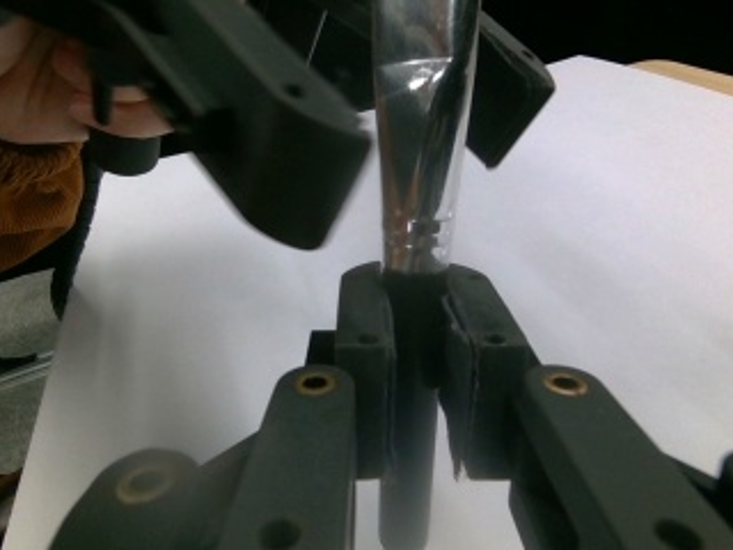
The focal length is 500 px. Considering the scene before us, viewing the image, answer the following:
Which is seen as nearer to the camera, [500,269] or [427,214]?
[427,214]

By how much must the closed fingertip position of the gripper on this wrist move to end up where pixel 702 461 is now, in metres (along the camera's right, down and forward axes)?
(0.104, 0.054, 0.053)

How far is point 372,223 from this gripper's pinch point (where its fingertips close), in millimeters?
205

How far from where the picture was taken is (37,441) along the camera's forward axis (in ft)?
0.682

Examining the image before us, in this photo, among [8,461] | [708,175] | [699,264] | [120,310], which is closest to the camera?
[699,264]

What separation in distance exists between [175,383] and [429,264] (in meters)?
0.182

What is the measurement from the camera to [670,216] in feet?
0.910

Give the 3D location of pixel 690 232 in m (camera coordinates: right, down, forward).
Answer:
(0.172, -0.023, 0.263)

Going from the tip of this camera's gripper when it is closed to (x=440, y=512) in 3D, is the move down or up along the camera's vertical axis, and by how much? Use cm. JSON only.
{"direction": "down", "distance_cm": 7.0}

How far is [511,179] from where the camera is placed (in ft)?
1.094

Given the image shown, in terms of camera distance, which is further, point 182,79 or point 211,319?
point 211,319

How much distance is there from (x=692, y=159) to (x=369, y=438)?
341mm

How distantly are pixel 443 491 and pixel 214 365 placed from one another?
0.395ft

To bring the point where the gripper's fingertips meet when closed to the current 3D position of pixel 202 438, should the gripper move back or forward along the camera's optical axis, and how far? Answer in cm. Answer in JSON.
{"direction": "forward", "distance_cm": 8.8}

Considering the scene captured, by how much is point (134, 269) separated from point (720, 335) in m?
0.309

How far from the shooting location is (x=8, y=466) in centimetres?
99.5

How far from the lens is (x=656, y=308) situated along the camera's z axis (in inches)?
8.81

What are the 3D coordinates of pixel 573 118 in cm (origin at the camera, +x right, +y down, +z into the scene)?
(16.7, -12.6, 39.8)

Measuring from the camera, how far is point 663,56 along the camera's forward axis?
3.338ft

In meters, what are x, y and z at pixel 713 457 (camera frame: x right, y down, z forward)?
(0.117, 0.061, 0.166)

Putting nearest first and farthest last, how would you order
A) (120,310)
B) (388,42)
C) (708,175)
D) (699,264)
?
(388,42) → (699,264) → (120,310) → (708,175)

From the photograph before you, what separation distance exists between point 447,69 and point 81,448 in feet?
0.693

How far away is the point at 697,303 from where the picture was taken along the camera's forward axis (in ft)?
0.728

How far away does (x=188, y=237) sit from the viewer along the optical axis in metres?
0.330

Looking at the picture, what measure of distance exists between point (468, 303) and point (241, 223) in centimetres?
27.8

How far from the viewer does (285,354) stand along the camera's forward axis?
0.764 feet
